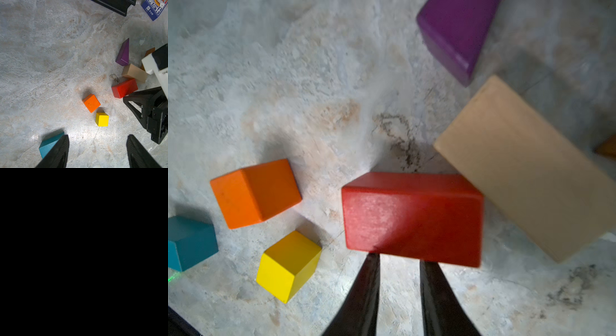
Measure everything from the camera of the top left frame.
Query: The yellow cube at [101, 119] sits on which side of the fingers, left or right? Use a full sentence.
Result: The yellow cube at [101, 119] lies to the gripper's right.
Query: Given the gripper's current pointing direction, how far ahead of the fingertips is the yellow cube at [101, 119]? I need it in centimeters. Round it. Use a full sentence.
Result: Counting only the direction the gripper points, the yellow cube at [101, 119] is ahead of the jaw tips by 10 centimetres.
